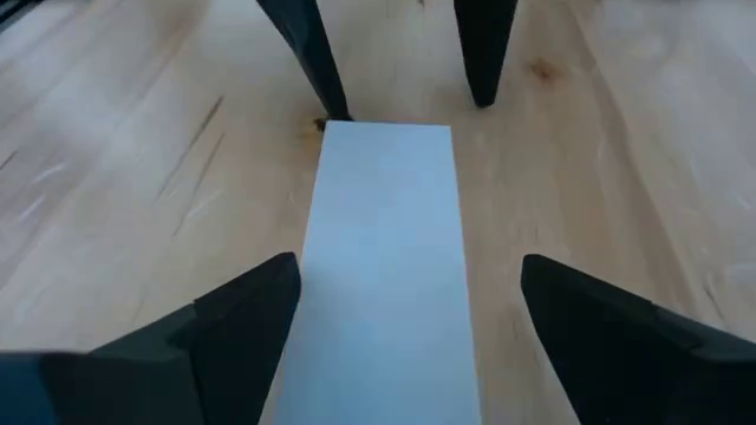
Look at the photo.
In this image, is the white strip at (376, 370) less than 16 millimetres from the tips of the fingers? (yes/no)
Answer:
No
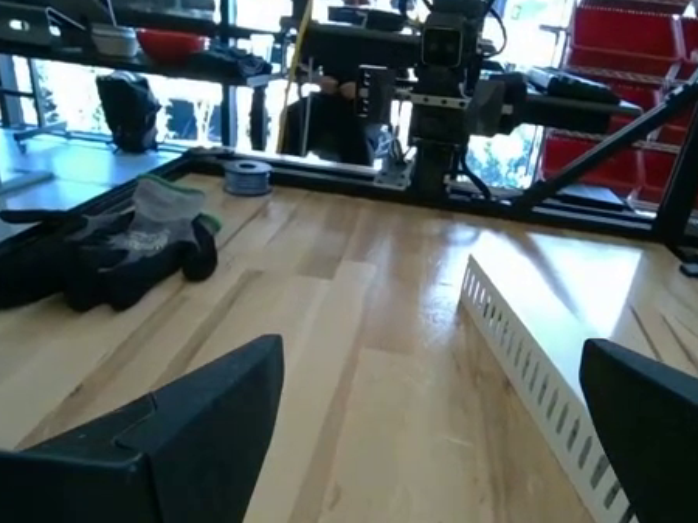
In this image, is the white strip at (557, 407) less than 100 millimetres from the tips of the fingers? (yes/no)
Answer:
No
